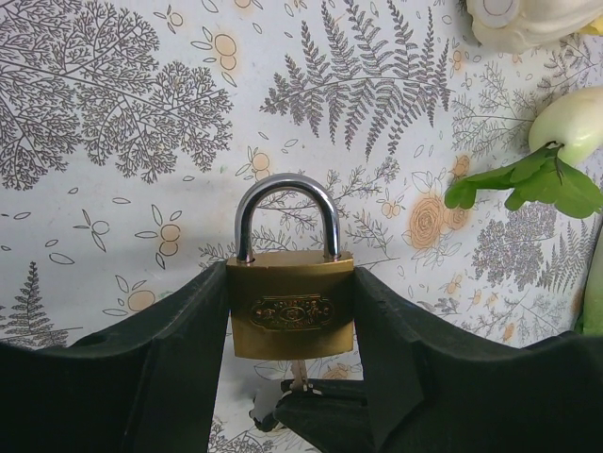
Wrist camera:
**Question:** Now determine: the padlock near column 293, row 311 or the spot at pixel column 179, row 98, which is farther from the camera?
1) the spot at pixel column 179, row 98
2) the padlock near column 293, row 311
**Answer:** 1)

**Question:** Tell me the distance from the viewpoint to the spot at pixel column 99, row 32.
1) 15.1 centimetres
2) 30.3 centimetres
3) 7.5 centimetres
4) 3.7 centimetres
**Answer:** 1)

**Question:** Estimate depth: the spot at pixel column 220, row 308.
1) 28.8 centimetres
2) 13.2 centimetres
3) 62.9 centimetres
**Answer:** 2)

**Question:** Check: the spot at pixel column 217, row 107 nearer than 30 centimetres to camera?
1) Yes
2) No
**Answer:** 1)

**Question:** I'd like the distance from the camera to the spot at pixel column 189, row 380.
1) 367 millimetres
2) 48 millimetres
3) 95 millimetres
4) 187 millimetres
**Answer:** 3)

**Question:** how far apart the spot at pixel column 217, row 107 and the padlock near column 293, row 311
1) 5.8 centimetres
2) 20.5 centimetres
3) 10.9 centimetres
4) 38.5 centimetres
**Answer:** 3)

